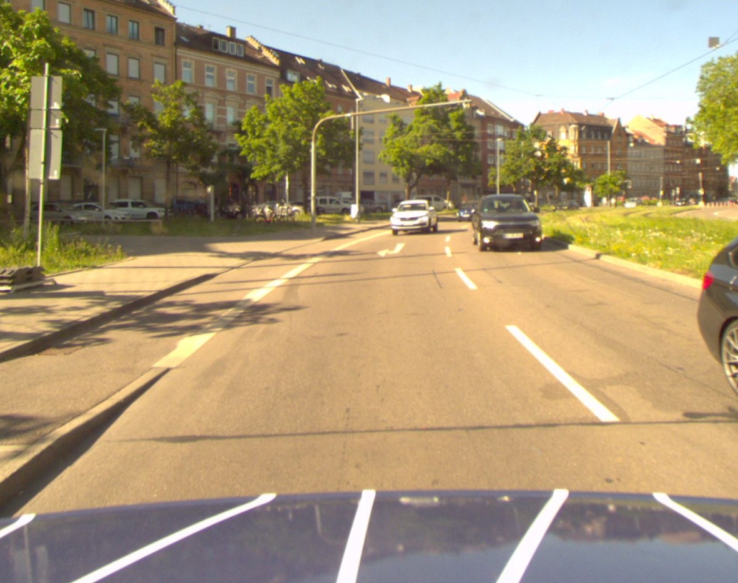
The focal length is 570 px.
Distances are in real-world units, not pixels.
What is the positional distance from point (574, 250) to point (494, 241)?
218cm

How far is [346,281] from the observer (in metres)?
12.2

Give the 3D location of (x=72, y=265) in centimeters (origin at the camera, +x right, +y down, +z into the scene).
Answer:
(-726, -69, 1400)

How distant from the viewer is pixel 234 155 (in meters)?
57.4

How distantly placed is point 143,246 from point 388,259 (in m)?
9.35

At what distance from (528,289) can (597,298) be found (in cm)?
129

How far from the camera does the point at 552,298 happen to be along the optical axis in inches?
367

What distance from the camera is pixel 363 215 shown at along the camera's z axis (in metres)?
47.0

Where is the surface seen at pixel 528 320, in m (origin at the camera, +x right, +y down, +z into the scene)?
(2.16, 0.35, 7.83)

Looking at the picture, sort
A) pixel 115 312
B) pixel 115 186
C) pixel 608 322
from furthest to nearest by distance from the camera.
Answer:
pixel 115 186 → pixel 115 312 → pixel 608 322

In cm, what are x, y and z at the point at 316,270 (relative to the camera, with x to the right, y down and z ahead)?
(-130, -57, 1416)

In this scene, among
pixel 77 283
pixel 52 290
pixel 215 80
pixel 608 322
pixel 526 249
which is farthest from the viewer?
pixel 215 80

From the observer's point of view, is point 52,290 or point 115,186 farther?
point 115,186

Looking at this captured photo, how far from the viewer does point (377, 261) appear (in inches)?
624

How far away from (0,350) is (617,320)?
7552mm

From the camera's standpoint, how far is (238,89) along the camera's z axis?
55.8 m

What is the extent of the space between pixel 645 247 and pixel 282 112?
105 ft

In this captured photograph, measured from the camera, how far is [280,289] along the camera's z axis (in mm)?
11320

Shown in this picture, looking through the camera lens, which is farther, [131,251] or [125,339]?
[131,251]

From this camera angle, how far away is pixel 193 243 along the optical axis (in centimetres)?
2129

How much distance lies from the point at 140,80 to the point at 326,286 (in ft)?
147

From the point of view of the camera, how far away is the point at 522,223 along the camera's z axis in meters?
16.1
